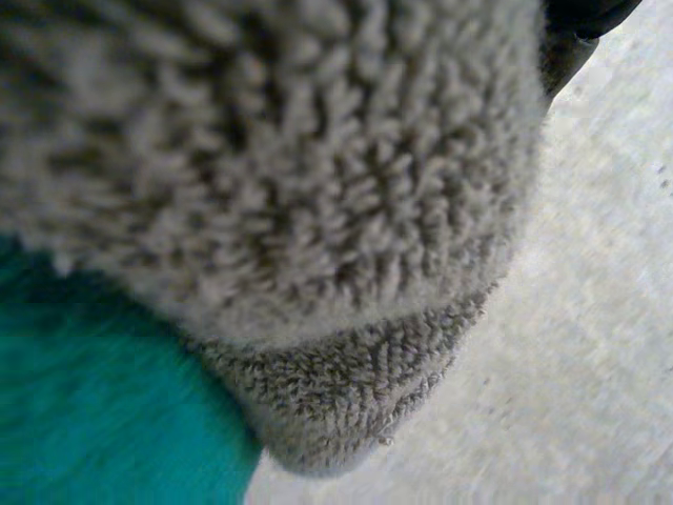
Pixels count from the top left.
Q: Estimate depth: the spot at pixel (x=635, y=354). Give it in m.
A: 0.551 m.
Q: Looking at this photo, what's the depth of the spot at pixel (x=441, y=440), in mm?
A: Somewhere near 528 mm.
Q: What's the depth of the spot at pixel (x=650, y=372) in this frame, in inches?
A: Roughly 21.8 in.
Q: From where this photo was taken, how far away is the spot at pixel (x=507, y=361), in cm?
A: I'd estimate 53.3 cm.
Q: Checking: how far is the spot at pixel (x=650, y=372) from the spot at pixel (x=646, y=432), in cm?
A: I get 8.2 cm.
